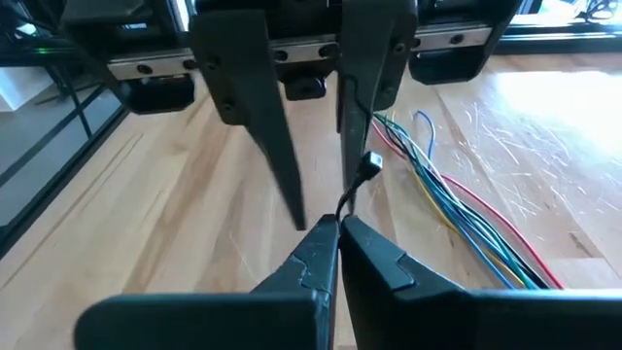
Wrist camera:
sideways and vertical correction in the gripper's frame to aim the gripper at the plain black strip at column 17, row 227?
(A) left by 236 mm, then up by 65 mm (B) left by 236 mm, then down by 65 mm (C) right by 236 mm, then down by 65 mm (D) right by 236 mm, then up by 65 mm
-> B
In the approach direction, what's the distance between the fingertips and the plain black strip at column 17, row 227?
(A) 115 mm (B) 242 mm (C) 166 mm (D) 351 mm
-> A
